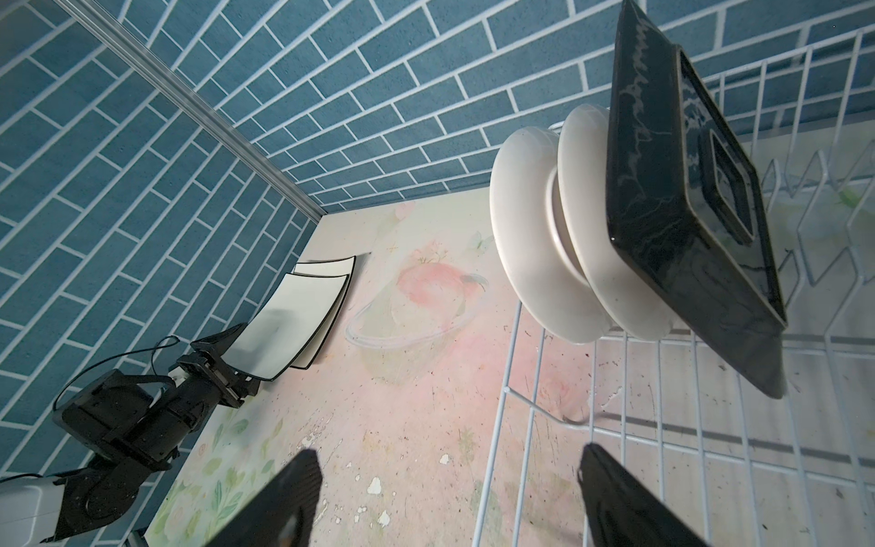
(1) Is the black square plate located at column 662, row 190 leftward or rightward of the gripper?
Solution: right
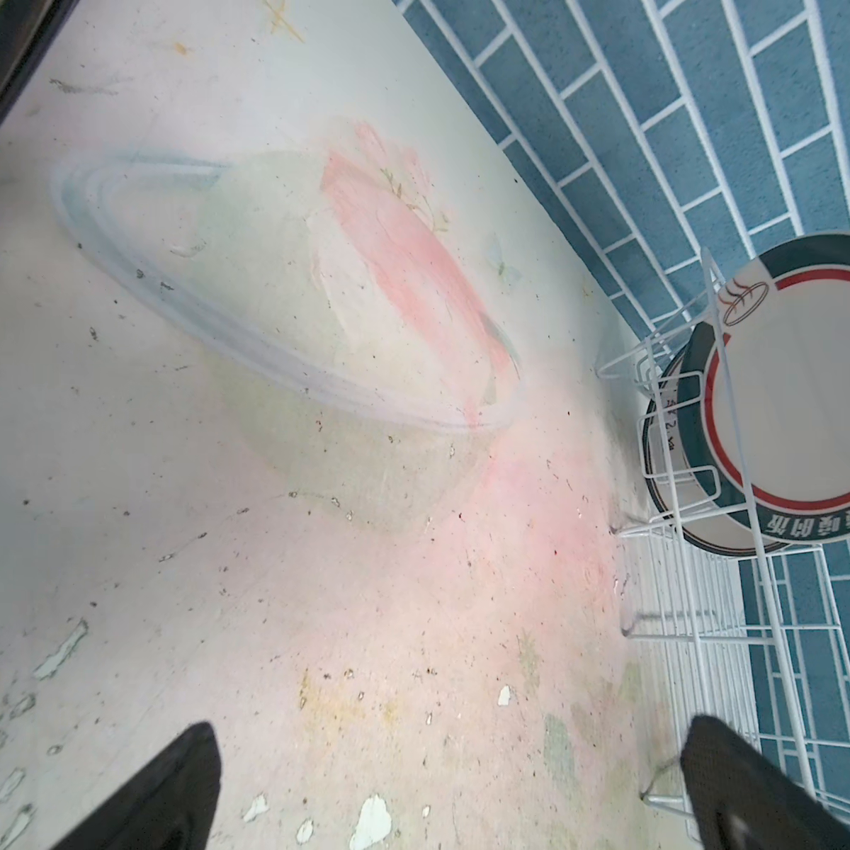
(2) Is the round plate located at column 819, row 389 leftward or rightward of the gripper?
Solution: right
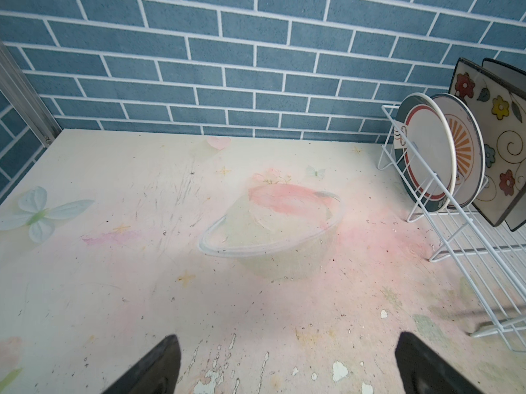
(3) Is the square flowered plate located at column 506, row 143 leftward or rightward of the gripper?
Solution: right
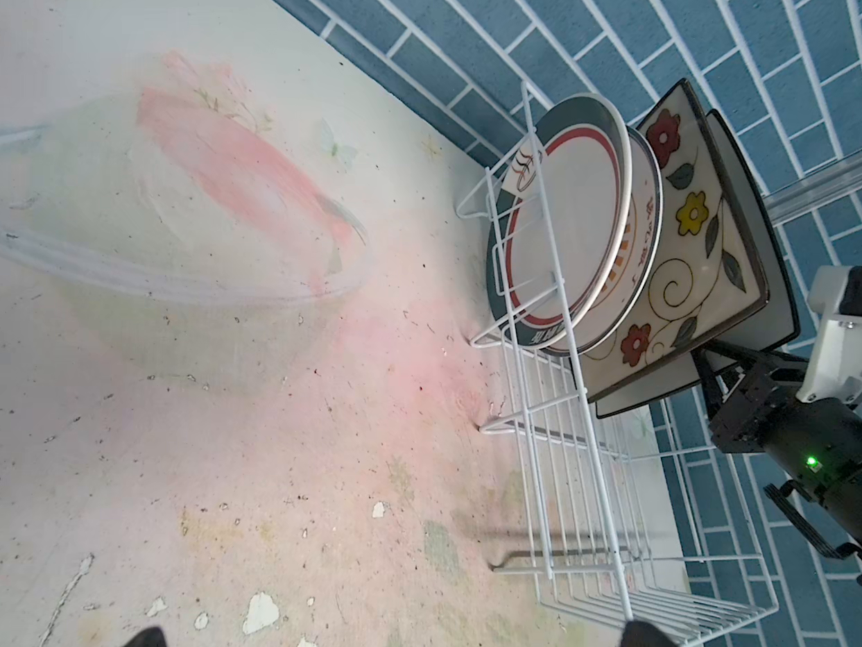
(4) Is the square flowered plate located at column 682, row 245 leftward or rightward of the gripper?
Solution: right
